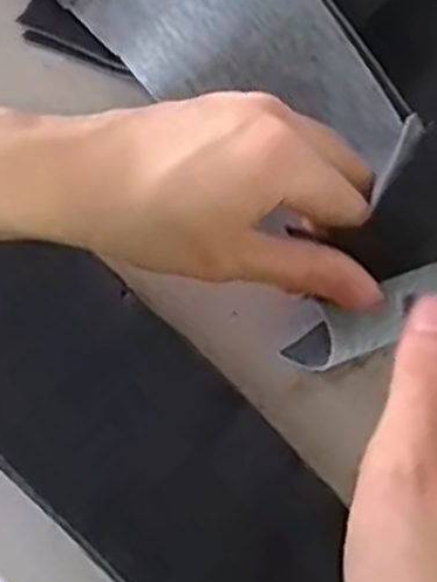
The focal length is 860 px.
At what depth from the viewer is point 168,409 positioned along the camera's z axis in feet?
1.200

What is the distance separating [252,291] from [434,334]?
12.1 cm

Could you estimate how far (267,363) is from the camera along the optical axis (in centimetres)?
39.1

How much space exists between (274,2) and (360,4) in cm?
4.1

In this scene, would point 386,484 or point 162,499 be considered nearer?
point 386,484

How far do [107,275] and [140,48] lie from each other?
4.28 inches

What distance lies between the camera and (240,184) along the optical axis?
0.287m

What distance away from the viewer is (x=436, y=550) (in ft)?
0.865

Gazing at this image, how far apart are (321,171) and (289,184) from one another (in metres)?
0.013

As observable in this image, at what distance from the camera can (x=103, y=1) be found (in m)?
0.394

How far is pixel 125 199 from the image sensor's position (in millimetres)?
283

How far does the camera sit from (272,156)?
28.8 cm

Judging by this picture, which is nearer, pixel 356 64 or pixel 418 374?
pixel 418 374

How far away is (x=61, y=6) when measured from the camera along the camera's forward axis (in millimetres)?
396

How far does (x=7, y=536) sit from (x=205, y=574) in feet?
0.289

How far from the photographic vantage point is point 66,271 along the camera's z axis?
14.14 inches

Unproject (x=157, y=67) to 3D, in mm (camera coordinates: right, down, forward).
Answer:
(-27, -101, 377)

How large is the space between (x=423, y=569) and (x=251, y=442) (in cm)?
11.3

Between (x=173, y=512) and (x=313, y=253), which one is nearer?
(x=313, y=253)

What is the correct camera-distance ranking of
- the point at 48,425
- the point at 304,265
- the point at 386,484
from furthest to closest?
the point at 48,425 → the point at 304,265 → the point at 386,484

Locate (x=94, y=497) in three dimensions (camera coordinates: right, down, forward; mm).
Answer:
(-51, 84, 361)

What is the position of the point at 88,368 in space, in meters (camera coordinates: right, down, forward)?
(-0.055, 0.032, 0.362)

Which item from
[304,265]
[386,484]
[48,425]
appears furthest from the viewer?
[48,425]
